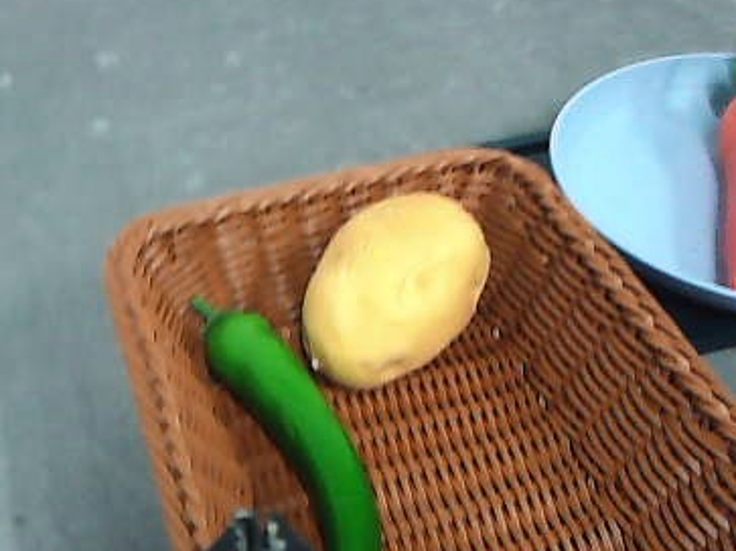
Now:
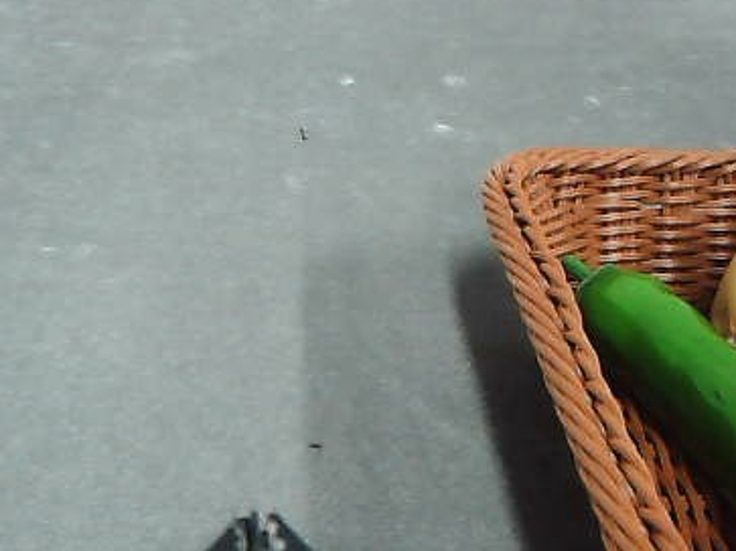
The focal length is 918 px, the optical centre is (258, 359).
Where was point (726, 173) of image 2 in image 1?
[304, 201]
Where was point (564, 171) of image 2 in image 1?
[173, 232]
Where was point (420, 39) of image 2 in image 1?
[71, 8]
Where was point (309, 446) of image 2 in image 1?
[14, 522]
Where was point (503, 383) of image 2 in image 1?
hidden
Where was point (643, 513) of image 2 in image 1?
out of view
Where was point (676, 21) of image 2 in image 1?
out of view
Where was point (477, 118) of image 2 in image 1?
[131, 106]
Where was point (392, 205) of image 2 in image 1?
[61, 235]
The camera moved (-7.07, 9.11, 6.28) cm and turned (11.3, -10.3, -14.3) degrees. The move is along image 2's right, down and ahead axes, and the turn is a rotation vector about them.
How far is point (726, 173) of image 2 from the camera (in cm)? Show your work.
Match in image 1: (304, 201)
Lens distortion: small
Corrected for the turn = (304, 201) rotated by (-11.3, 10.3, 14.3) degrees = (486, 418)
Disparity in y = 418 − 173 = 245 px
Pixels from centre = 418 − 359 = 59 px
Depth = (focal length × move down − pixels from centre × move ahead) ÷ disparity = (918 × 9.11 − 59 × 6.28) ÷ 245 = (8362.98 − 370.52) ÷ 245 = 7992.46 ÷ 245 = 32.6 cm
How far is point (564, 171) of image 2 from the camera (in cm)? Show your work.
Match in image 1: (173, 232)
Lens distortion: small
Corrected for the turn = (173, 232) rotated by (-11.3, 10.3, 14.3) degrees = (349, 416)
Disparity in y = 416 − 171 = 245 px
Pixels from centre = 416 − 359 = 57 px
Depth = (focal length × move down − pixels from centre × move ahead) ÷ disparity = (918 × 9.11 − 57 × 6.28) ÷ 245 = (8362.98 − 357.96) ÷ 245 = 8005.02 ÷ 245 = 32.7 cm
